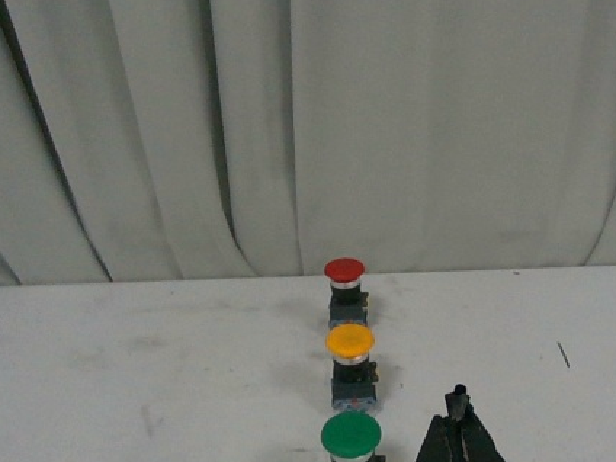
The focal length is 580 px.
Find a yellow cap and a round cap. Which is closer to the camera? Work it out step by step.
Yellow cap: pixel (349, 340), depth ≈ 45.6 cm
Round cap: pixel (349, 433), depth ≈ 36.8 cm
Comparison: 36.8 < 45.6
Closer to the camera: round cap
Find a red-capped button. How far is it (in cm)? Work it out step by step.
Position in the image: (343, 270)
Edges: (324, 270), (363, 270)
Apparent size = 363 − 324 = 39 px
True size ≈ 3.7 cm
Distance from the camera = focal length × true size ÷ apparent size = 580 × 3.7 ÷ 39 = 55.0 cm
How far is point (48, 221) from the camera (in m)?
0.631
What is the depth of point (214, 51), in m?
0.535
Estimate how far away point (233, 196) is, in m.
0.614
